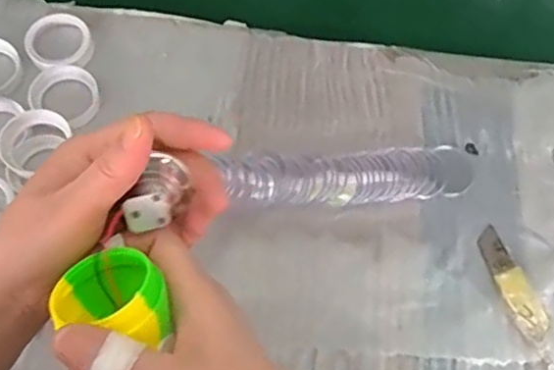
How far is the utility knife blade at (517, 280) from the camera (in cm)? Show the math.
Opposite edges: (483, 230), (544, 343)
Actual span ≈ 10.1 cm
Span in the image = √((544 - 483)² + (343 - 230)²) = 128 px
Focal length ≈ 610 px
Distance = focal length · actual span / span in the image = 610 · 10.1 / 128 = 48.1 cm
